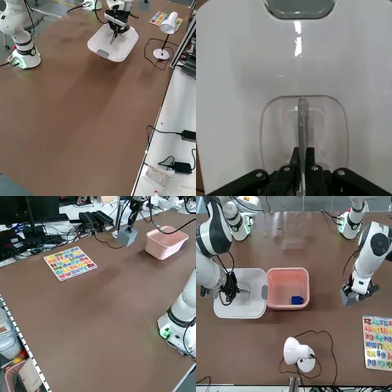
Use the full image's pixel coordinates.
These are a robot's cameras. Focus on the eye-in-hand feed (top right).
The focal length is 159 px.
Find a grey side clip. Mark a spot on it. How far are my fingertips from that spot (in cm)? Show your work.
Where the fingertips would meet: at (305, 154), depth ≈ 15.6 cm
Grey side clip: at (300, 8), depth ≈ 14.6 cm
Forward = object depth - fingertip depth = 14.6 - 15.6 = -1.0 cm
Right of the fingertips ≈ -0.4 cm
Down from the fingertips ≈ -13.9 cm
Straight-line distance = sqrt(forward^2 + right^2 + down^2) = sqrt((-1.0)^2 + (-0.4)^2 + (-13.9)^2) = 13.9 cm
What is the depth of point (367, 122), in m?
0.168
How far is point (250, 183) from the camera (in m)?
0.094
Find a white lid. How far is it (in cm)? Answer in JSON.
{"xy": [370, 81], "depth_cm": 16.0}
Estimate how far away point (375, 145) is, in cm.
17.3
